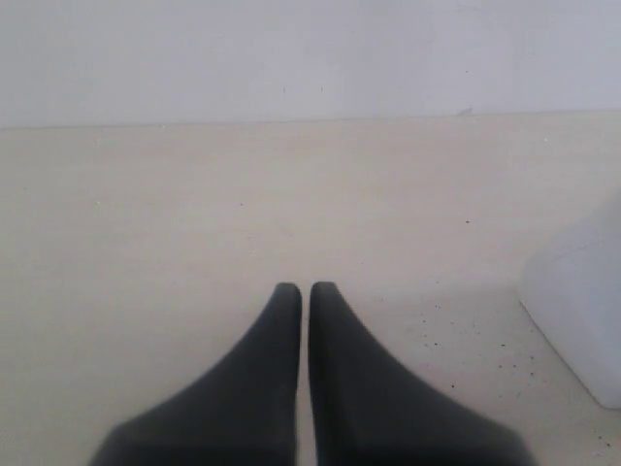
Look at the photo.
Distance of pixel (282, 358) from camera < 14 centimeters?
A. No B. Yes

B

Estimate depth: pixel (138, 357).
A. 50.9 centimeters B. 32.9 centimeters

B

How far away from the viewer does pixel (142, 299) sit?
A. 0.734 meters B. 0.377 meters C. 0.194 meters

B

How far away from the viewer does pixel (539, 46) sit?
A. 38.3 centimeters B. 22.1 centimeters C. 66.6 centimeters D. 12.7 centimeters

C

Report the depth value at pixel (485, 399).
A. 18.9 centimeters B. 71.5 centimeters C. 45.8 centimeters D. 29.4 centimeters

D

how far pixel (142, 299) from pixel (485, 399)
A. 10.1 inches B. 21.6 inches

A

